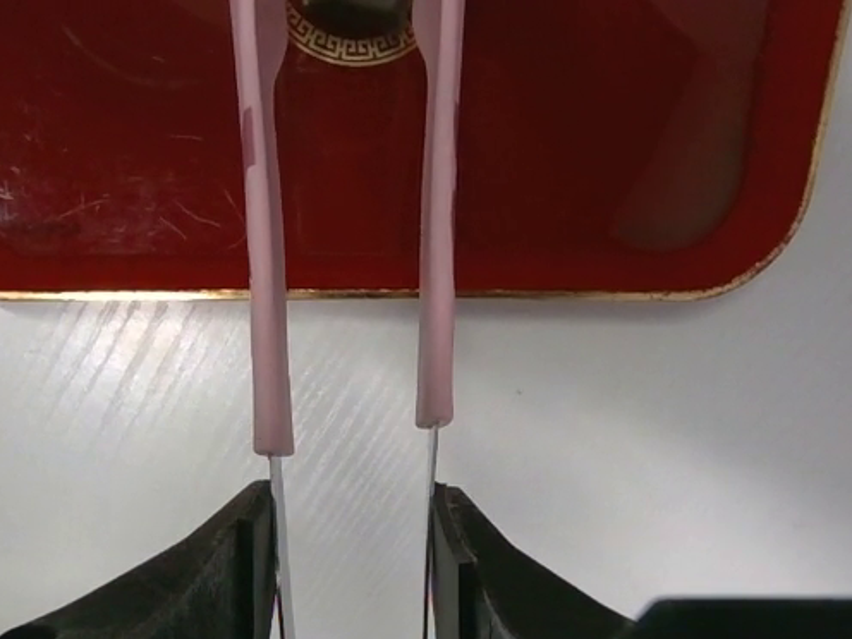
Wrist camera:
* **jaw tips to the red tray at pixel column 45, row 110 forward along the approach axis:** 103 millimetres
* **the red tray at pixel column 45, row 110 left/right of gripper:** Left
